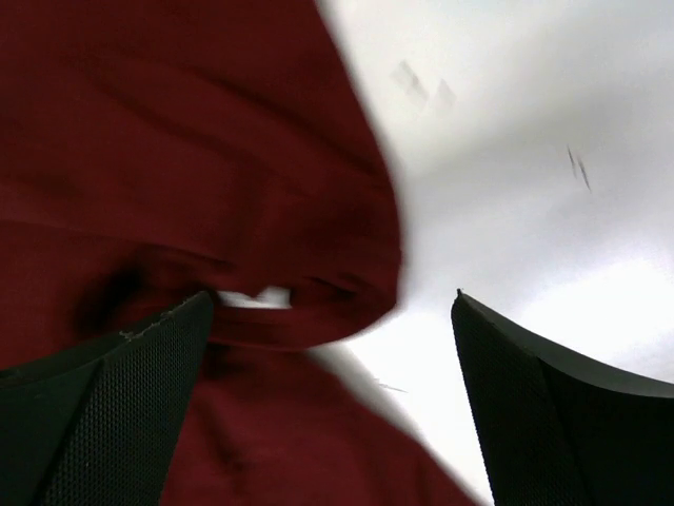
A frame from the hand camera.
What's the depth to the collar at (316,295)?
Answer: 0.253 metres
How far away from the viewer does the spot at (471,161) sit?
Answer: 0.224 metres
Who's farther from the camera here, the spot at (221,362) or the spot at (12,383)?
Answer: the spot at (221,362)
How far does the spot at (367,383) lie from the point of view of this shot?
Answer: 0.261 metres
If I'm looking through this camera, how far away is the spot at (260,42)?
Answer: 0.233 metres
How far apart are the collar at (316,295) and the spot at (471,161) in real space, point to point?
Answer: 0.118 metres
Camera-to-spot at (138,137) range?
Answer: 0.251 metres
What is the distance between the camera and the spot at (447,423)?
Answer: 0.255 metres
